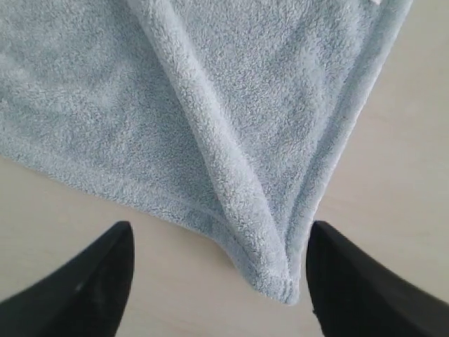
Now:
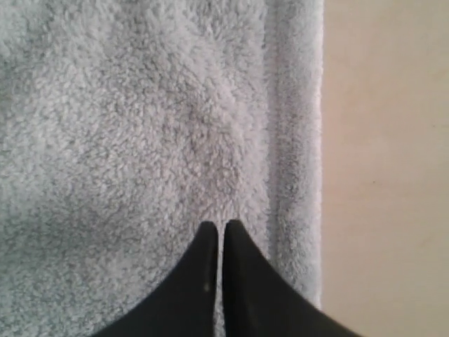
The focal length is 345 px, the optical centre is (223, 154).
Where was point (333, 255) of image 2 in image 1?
[378, 152]
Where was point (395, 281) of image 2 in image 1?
[403, 175]
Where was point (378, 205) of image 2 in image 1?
[408, 136]
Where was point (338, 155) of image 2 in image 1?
[398, 106]
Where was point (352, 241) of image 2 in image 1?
[390, 149]
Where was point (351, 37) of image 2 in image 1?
[424, 53]
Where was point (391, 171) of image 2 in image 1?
[420, 122]
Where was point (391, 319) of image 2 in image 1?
[395, 192]
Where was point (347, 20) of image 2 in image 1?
[425, 45]
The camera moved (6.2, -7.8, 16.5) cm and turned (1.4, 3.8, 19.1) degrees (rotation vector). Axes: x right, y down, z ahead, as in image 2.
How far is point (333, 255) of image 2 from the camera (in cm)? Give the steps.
Match in image 1: (378, 152)
Lens distortion: small
With the camera's turn undone = (378, 152) rotated by (-1.4, -3.8, -19.1) degrees = (344, 115)
Disparity in y = 115 − 255 = -140 px
Pixels from centre = 115 − 154 = -39 px
Depth = (focal length × move down − pixels from centre × move ahead) ÷ disparity = (345 × (-7.8) − (-39) × 16.5) ÷ (-140) = (-2691 − (-643.5)) ÷ (-140) = -2047.5 ÷ (-140) = 14.6 cm
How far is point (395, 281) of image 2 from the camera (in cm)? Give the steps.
Match in image 1: (403, 175)
Lens distortion: small
With the camera's turn undone = (403, 175) rotated by (-1.4, -3.8, -19.1) degrees = (374, 128)
Disparity in y = 128 − 281 = -153 px
Pixels from centre = 128 − 154 = -26 px
Depth = (focal length × move down − pixels from centre × move ahead) ÷ disparity = (345 × (-7.8) − (-26) × 16.5) ÷ (-153) = (-2691 − (-429)) ÷ (-153) = -2262 ÷ (-153) = 14.8 cm
